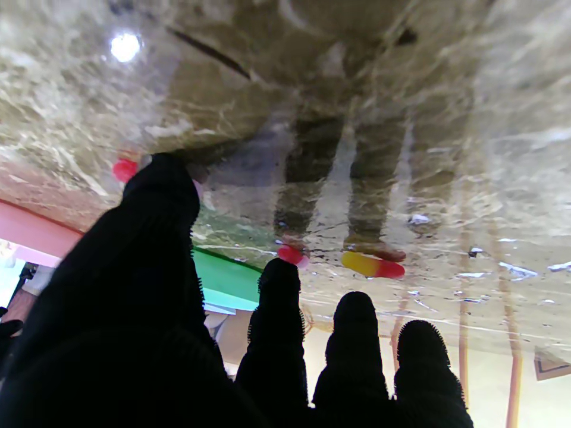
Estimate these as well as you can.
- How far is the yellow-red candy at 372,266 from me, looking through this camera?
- 15.5 centimetres.
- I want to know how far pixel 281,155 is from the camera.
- 9.0 centimetres.
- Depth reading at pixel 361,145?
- 8.0 centimetres.
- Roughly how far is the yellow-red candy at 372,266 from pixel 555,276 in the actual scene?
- 7.0 centimetres.
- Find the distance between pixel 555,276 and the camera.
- 14.0 centimetres.
